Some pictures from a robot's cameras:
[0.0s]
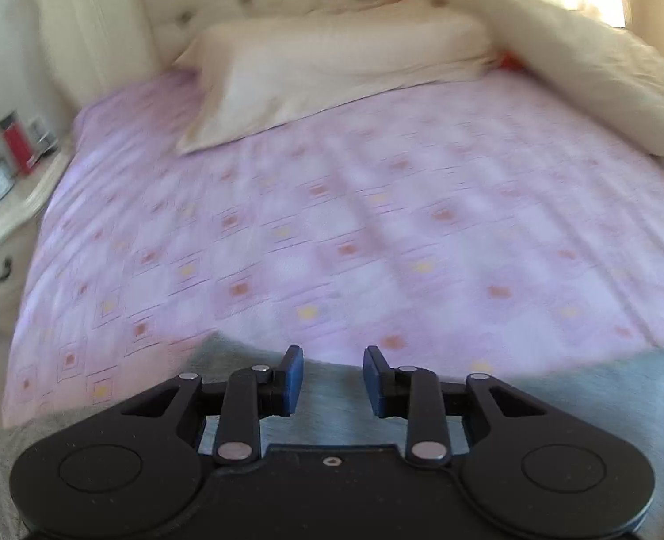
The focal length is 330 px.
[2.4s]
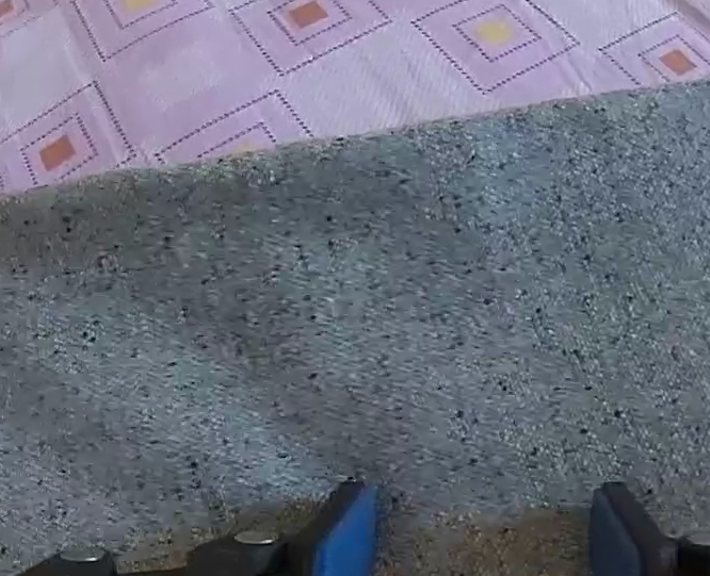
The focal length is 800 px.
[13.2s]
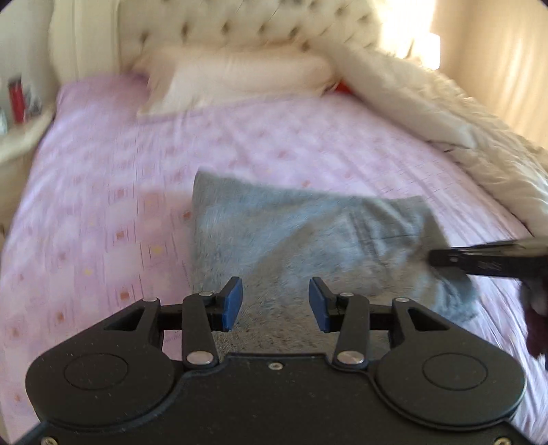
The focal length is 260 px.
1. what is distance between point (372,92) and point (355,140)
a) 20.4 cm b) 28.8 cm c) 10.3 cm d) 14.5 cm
b
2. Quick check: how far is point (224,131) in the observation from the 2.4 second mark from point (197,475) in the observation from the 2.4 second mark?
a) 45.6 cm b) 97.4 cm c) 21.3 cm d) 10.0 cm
d
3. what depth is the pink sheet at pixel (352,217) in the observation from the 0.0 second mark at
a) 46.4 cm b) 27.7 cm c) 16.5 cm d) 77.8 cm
b
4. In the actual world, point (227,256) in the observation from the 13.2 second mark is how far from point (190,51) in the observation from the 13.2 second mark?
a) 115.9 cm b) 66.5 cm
b
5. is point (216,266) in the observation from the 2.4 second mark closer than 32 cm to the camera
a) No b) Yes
b
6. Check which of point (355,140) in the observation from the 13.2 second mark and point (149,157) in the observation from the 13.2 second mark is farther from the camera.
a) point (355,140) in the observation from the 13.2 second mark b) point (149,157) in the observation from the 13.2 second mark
a
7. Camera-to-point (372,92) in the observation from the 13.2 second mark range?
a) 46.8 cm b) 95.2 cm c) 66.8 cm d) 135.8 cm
c
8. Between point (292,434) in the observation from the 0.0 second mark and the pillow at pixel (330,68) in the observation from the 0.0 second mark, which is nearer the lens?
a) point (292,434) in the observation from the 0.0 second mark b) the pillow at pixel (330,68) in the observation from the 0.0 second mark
a
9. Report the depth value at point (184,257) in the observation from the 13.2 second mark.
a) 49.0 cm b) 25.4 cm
b
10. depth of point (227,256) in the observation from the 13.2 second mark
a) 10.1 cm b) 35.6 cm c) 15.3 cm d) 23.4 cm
d
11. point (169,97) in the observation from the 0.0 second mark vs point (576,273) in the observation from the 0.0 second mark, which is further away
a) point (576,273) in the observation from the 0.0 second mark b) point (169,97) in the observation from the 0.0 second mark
b
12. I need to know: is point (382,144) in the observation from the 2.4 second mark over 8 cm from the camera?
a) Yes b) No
a
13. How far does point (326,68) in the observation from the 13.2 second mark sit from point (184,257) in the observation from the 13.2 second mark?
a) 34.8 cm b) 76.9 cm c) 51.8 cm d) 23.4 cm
b
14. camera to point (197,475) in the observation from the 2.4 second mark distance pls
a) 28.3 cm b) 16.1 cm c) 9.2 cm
b
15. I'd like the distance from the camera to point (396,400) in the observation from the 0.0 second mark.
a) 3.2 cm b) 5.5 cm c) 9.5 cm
c
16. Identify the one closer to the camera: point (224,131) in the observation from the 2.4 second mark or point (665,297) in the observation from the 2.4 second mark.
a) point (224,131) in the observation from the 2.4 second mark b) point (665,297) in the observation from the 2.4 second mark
b
